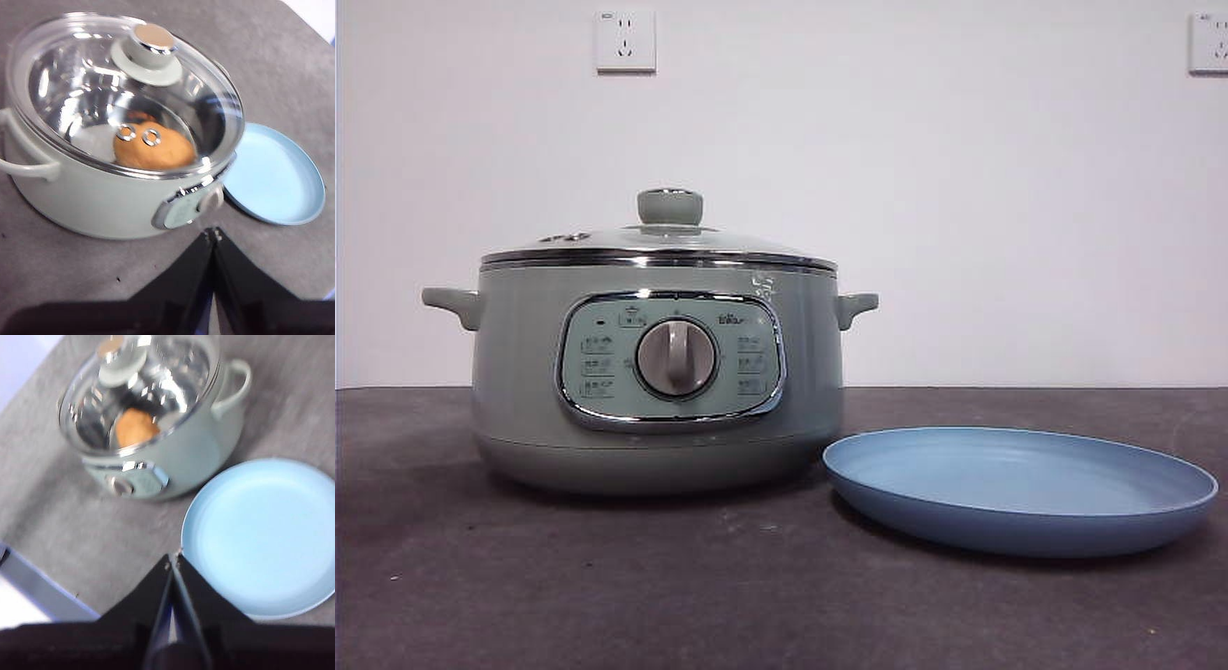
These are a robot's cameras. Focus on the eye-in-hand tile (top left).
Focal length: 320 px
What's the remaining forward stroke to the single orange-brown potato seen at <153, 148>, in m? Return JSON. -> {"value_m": 0.215}
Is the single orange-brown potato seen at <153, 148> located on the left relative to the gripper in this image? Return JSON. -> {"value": true}
